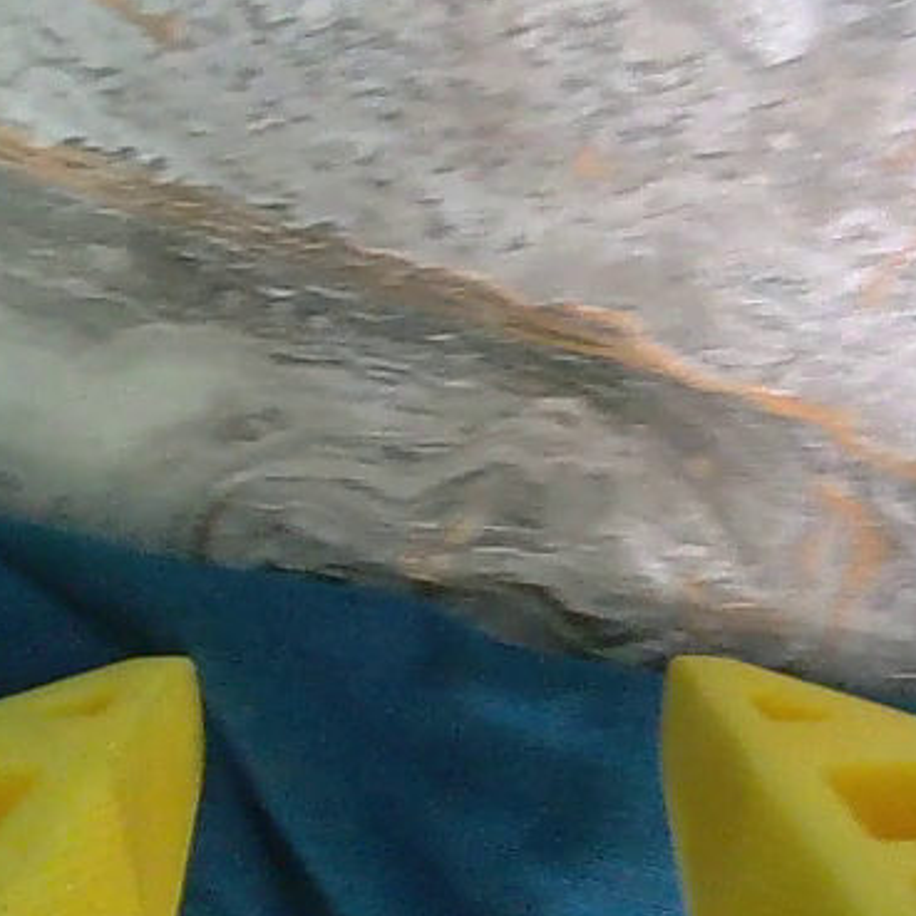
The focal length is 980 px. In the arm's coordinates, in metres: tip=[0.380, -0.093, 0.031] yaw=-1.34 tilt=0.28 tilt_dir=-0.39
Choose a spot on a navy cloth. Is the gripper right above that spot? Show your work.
Navy cloth: pixel (418, 778)
Where the gripper would land: (427, 702)
Gap right in the image ≈ -0.002 m
Gap up in the image ≈ -0.007 m
Image right, in the arm's axes = (cos(yaw), sin(yaw)) = (cos(-1.34), sin(-1.34)) = (0.229, -0.973)
Image up, in the arm's axes = (-sin(yaw), cos(yaw)) = (0.973, 0.229)
Move = gap right * image right + gap up * image up = -0.002 * (0.229, -0.973) + (-0.007) * (0.973, 0.229) = (-0.007, 0.000) m
Target = tip + move = (0.380, -0.093) + (-0.007, 0.000) = (0.373, -0.093) m
Length of the move = sqrt((-0.007)^2 + 0.000^2) = 0.007 m
Lined up (within 0.02 m)? 0.007 < 0.02, so yes
